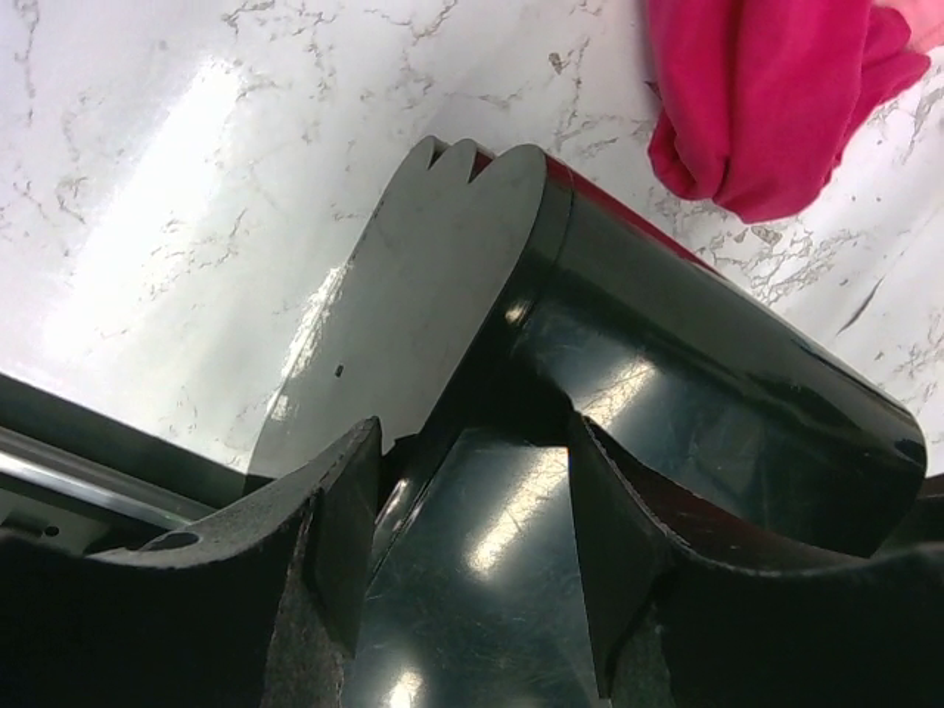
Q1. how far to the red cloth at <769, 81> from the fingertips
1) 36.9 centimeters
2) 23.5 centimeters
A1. 2) 23.5 centimeters

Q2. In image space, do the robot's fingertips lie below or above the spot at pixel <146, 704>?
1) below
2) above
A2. 2) above

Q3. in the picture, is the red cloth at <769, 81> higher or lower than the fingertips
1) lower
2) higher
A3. 2) higher

